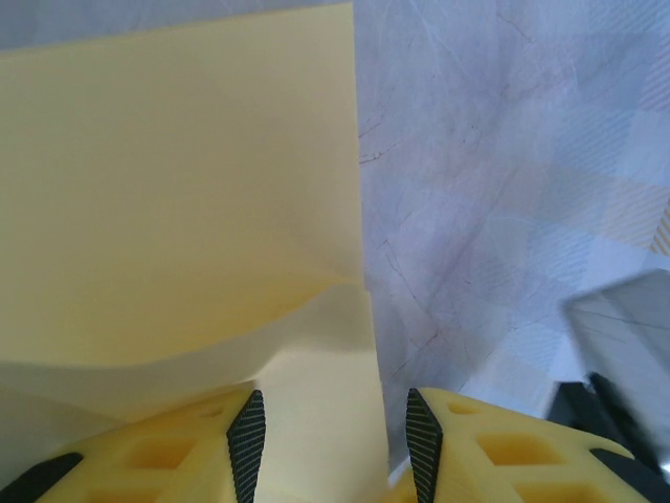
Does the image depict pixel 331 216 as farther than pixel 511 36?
No

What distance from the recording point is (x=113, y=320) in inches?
2.51

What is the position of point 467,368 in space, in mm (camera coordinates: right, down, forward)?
(62, 52, 184)

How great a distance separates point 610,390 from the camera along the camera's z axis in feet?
0.30

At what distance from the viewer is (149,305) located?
6.7 cm

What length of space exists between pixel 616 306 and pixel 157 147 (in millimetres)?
97

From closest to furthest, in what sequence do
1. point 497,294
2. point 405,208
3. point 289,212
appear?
point 289,212
point 405,208
point 497,294

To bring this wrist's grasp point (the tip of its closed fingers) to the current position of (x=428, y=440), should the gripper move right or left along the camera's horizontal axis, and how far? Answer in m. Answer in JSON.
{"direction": "right", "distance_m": 0.018}

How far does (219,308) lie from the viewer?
0.08 meters

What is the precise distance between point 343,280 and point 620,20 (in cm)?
17.6

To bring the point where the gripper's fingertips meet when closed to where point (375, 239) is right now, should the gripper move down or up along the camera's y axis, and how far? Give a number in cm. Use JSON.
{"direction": "up", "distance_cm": 3.9}

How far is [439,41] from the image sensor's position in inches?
3.76

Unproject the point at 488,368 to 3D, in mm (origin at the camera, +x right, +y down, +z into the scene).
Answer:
(81, 58, 207)

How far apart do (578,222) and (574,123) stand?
0.258 feet

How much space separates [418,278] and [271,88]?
7.6cm

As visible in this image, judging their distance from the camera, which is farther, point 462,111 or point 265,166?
point 462,111

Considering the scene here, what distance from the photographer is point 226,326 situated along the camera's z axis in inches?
3.10

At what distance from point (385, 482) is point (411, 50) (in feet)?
0.48

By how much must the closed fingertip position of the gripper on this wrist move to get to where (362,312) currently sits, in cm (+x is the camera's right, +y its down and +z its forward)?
(0.8, -1.9, 1.6)

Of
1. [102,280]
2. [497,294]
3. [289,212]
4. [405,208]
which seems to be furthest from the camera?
[497,294]

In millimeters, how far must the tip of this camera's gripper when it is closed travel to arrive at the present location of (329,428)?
26

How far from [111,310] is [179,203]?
0.064ft

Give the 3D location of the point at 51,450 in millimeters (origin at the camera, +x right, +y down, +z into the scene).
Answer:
(-43, 31, 64)

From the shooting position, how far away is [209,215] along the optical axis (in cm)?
6.9

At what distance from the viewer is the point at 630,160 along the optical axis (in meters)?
0.27

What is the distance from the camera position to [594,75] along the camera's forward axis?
17.3cm

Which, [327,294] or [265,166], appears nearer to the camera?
[265,166]
